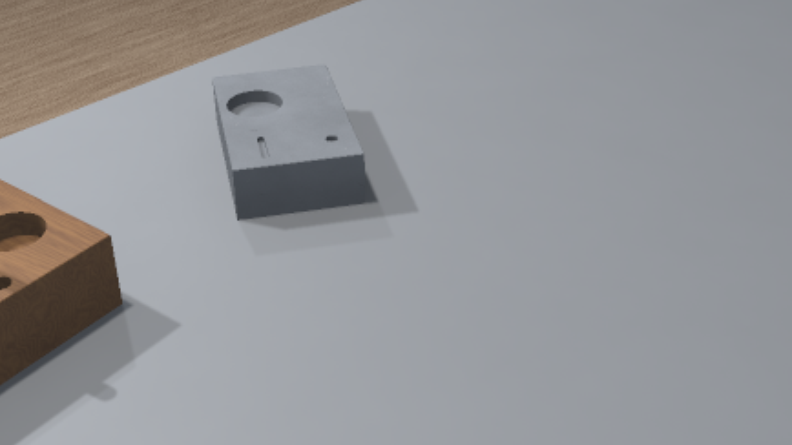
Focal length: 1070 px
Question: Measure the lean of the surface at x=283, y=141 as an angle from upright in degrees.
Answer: 90

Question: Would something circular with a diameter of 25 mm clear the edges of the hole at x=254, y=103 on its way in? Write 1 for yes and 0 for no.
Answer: 1

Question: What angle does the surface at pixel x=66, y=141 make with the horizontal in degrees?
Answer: 0

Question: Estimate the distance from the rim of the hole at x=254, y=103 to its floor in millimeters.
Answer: 10

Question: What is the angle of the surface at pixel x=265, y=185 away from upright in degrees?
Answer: 0

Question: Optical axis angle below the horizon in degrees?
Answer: 34

